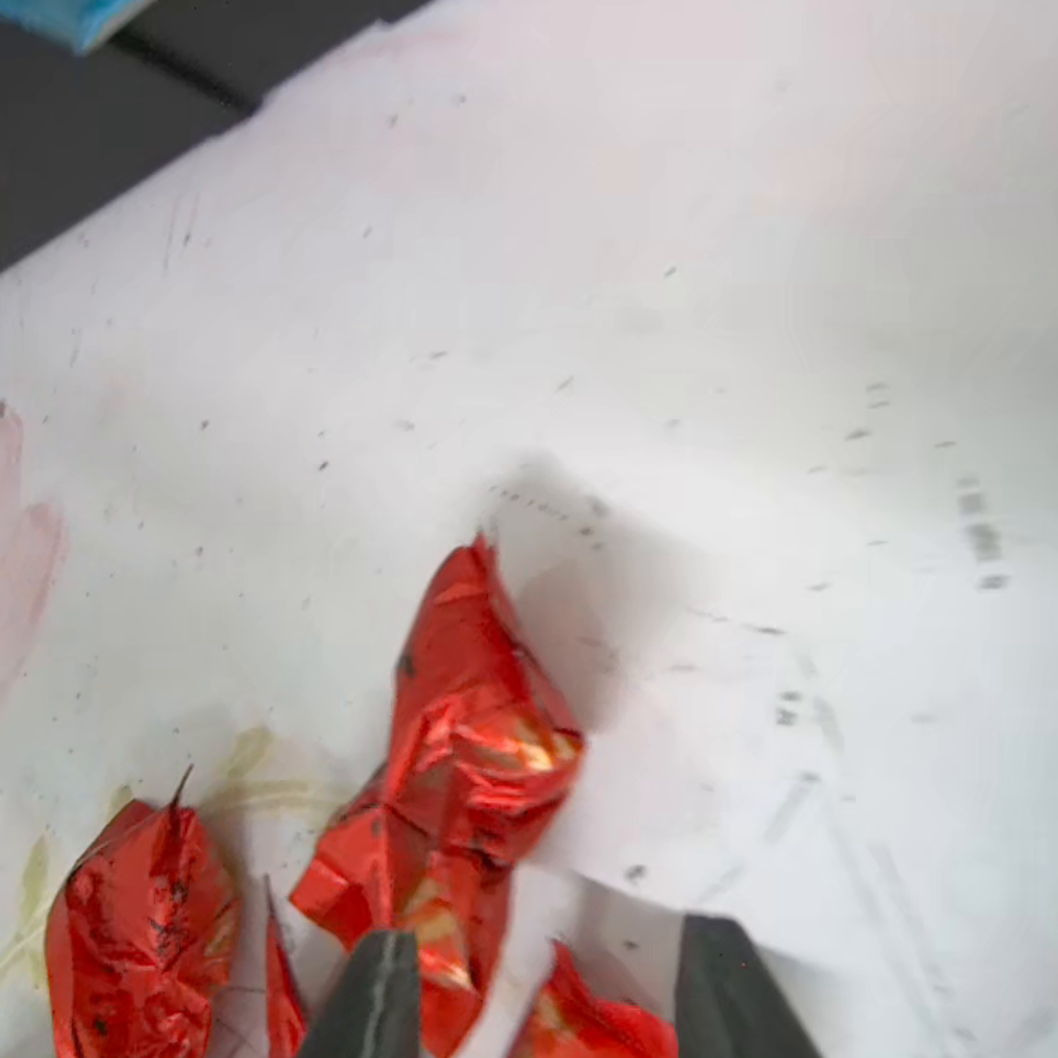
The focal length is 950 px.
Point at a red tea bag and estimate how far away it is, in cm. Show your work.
Position in the image: (141, 931)
Edge pixels: (50, 992), (209, 1036)
Span in pixels = √((209 − 50)² + (1036 − 992)²) = 165 px
True span ≈ 4.1 cm
Depth = focal length × true span ÷ span in pixels = 950 × 4.1 ÷ 165 = 23.6 cm
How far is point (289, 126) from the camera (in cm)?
29.5
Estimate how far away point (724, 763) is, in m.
0.20
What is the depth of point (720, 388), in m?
0.21
